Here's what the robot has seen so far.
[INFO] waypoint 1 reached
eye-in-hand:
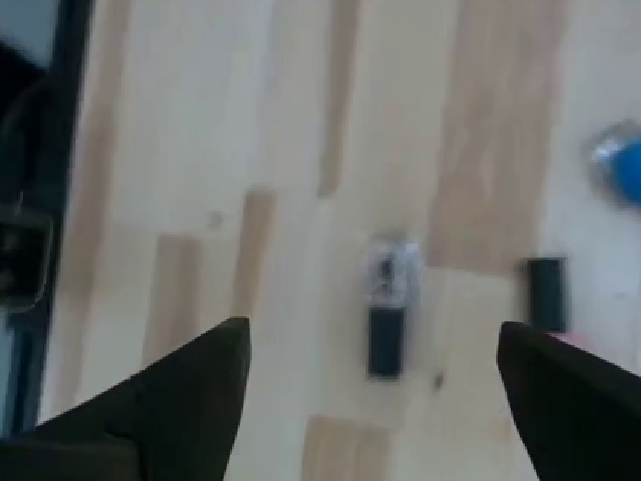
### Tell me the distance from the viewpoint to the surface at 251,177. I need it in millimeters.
234

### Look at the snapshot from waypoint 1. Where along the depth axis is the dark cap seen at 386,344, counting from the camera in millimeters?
205

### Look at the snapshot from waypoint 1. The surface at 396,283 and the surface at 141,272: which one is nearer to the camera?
surface at 396,283

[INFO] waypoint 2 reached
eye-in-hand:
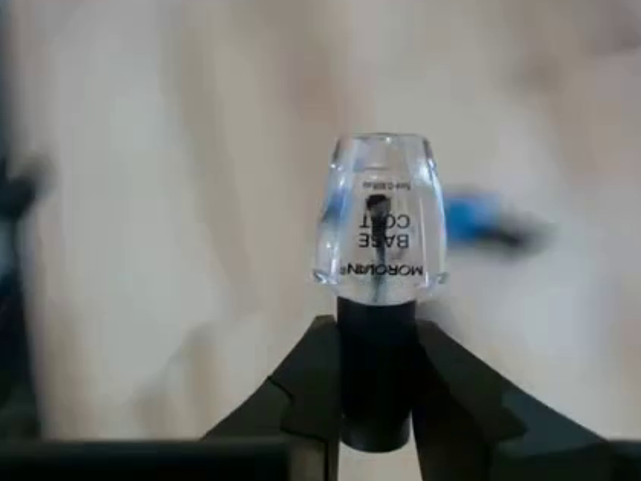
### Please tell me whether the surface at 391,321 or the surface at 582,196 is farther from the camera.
surface at 582,196

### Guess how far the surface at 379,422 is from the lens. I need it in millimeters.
90

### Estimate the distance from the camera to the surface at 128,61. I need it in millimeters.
328

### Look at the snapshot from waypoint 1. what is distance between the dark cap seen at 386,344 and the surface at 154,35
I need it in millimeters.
187

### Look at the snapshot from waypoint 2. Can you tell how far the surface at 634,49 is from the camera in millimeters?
255

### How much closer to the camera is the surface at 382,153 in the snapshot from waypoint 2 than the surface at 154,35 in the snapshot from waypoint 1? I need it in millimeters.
162

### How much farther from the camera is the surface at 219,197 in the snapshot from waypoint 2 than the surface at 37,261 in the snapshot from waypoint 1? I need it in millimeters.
55

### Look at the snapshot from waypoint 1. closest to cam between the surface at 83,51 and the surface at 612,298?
surface at 612,298

